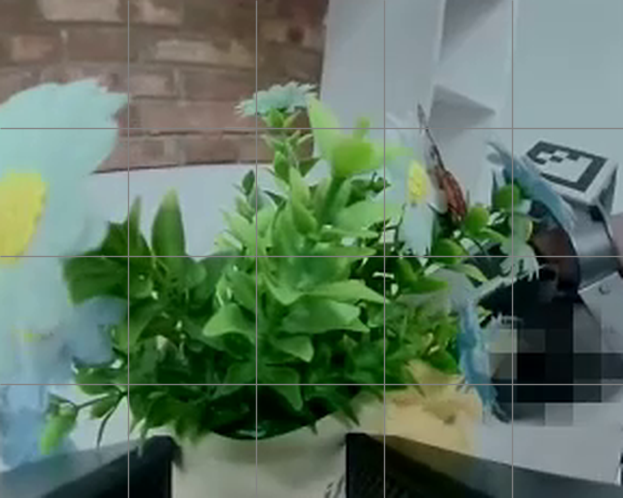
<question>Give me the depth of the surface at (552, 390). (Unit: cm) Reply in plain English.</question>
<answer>That's 16.9cm.</answer>
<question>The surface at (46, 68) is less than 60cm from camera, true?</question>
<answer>Yes</answer>
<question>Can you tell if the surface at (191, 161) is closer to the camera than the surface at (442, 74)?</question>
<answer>Yes</answer>
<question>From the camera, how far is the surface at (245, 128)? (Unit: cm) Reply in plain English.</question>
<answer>It's about 61.2cm away.</answer>
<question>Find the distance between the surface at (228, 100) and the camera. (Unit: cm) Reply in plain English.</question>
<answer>56.8cm from the camera.</answer>
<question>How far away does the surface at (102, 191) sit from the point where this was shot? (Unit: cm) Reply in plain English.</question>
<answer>Around 40.5cm.</answer>
